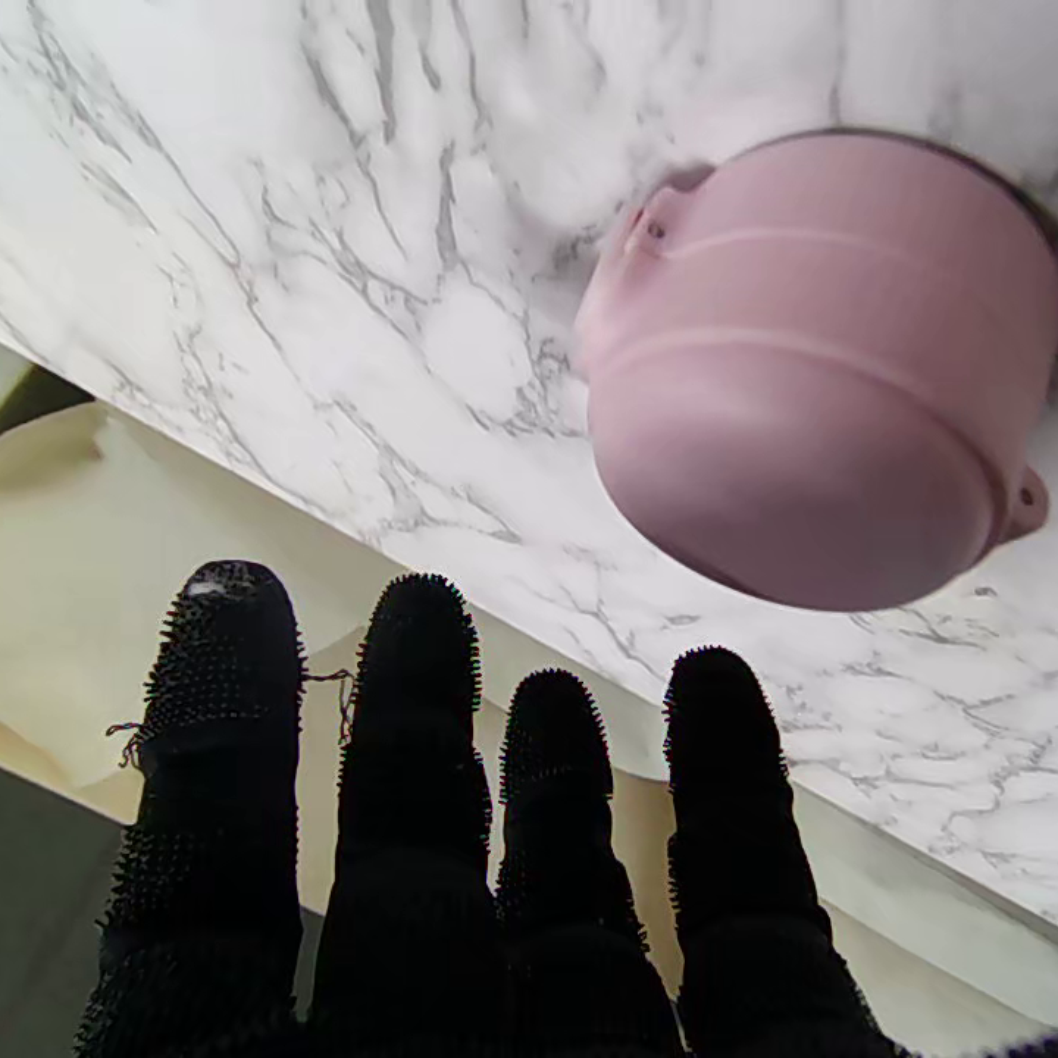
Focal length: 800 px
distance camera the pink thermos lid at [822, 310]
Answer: 9.6 centimetres
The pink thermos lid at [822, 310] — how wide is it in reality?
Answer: 6.4 centimetres
